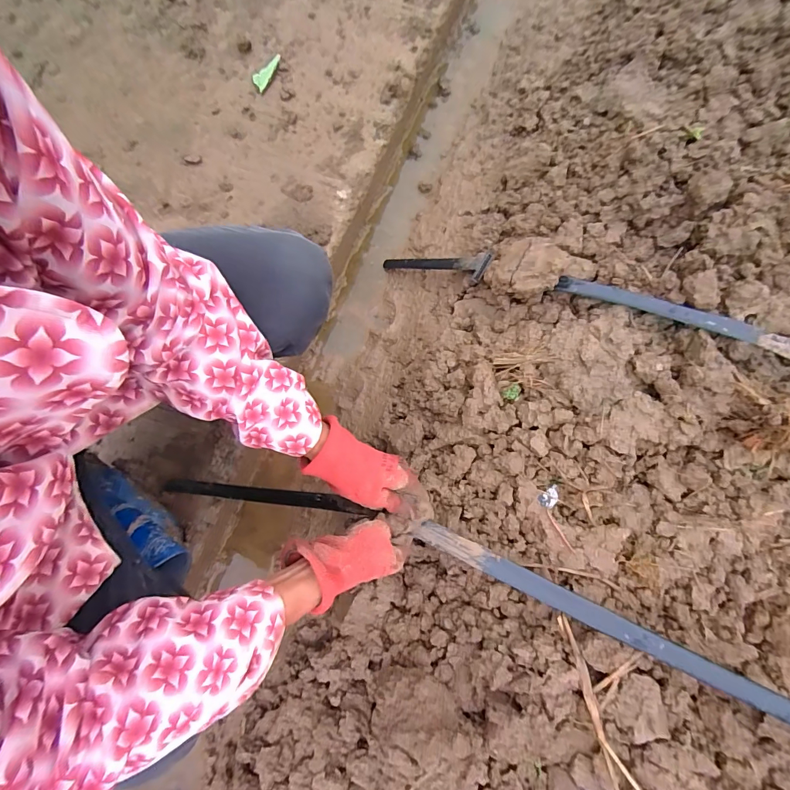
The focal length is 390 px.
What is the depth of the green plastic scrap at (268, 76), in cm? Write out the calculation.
Opposite edges: (280, 55), (255, 88)
True span: about 8.6 cm
Apparent span = sqrt((280 - 255)^2 + (88 - 55)^2) = 41 px
Depth = focal length * true span / apparent span = 390 * 8.6 / 41 = 81.8 cm
